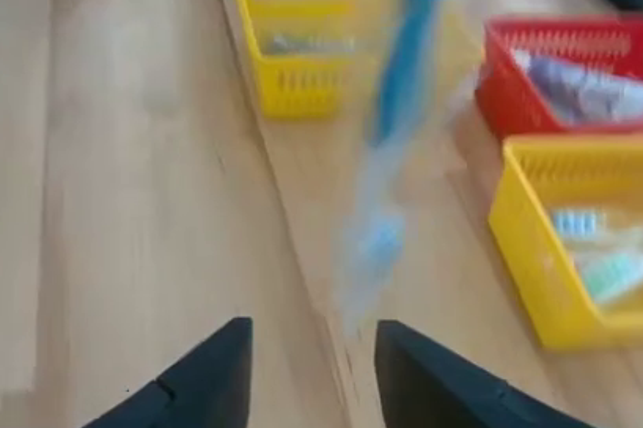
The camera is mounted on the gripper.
Horizontally, the toothbrush located at (620, 271) is offset from the gripper to the right.
Horizontally, the red basket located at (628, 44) is offset from the gripper to the right.
Depth-wise, along the approach, the red basket lies in front of the fingers by 323 mm.
The end-effector-frame vertical offset from the gripper line to the red basket comes out to 66 mm up.
The toothbrush located at (620, 271) lies ahead of the gripper tips, along the gripper axis, by 141 mm.
